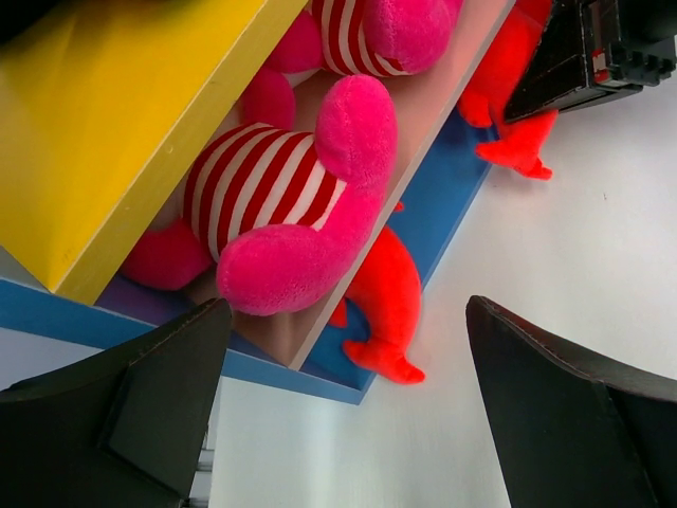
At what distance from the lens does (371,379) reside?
0.334 m

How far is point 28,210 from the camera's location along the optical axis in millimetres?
121

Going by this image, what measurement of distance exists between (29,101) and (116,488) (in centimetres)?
14.3

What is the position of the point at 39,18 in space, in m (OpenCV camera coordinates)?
(-0.129, -0.100, 0.174)

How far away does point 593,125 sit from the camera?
1.170ft

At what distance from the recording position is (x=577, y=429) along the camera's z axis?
3.04 inches

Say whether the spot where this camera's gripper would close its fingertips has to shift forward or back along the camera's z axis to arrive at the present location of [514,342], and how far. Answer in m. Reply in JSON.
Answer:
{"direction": "back", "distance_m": 0.044}

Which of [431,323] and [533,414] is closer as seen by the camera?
[533,414]

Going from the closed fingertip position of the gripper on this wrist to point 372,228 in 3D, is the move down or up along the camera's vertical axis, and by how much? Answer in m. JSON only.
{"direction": "up", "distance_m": 0.032}

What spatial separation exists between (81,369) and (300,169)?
12.0 centimetres

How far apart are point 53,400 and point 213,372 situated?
7.1 cm

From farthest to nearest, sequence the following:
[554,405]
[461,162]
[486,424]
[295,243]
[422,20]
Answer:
[461,162] > [486,424] > [422,20] > [295,243] > [554,405]

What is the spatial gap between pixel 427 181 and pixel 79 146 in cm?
30.1

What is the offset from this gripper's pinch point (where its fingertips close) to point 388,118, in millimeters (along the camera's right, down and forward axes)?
(18, -76, 22)

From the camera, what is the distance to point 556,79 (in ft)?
0.926

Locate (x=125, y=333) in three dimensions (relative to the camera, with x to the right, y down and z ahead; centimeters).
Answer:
(-6.8, 2.5, 12.8)

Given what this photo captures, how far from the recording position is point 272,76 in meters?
0.216

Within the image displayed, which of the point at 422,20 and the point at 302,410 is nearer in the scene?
the point at 422,20

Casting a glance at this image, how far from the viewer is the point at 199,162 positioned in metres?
0.192

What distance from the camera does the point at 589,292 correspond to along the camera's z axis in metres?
0.308

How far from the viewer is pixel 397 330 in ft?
1.001

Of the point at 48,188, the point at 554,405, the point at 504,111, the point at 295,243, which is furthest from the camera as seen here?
the point at 504,111

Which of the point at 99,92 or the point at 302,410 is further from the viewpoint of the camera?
the point at 302,410

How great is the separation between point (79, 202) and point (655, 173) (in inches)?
15.22

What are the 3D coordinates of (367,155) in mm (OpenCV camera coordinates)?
(10, -42, 173)

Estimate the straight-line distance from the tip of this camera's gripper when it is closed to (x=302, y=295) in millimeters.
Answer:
25

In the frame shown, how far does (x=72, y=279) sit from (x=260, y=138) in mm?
110
